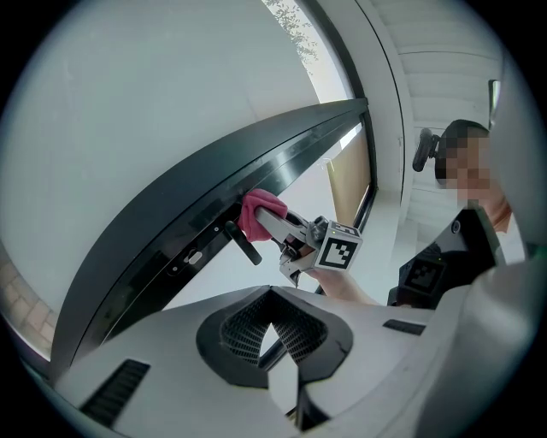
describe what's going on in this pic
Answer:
A person with a blurred face is using a hand-held gripper to press a pink cloth against the dark edge of a door, seen through a fisheye camera above another gripper.
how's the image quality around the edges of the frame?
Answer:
fisheye distortion, black corners
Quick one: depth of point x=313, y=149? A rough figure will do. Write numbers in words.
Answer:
Three hundred seventy-nine millimetres.
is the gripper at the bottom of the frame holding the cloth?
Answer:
No, the cloth is held by the other gripper further away.
